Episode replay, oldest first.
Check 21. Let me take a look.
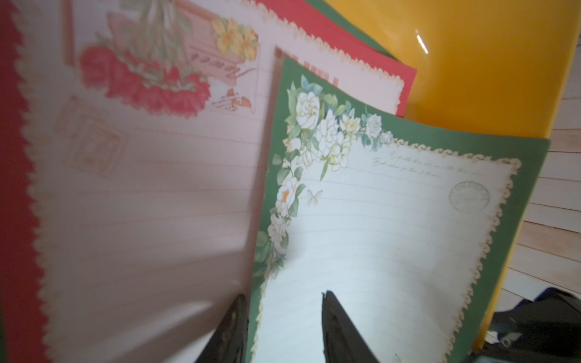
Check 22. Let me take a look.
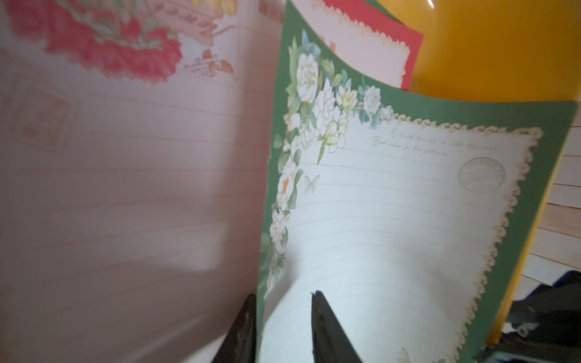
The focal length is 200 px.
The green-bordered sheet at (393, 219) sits 0.13 meters from the camera.
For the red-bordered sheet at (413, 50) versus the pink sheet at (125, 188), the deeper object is the red-bordered sheet.
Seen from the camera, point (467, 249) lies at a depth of 0.11 meters.
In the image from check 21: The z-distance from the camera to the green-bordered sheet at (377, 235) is 0.14 meters.
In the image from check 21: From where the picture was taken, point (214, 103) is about 0.07 meters away.
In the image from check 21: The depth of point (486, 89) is 0.12 meters.
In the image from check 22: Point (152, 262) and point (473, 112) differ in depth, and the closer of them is point (152, 262).
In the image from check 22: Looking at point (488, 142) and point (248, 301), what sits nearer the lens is point (248, 301).
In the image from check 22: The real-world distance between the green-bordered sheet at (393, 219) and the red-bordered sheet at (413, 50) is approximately 0.09 meters.
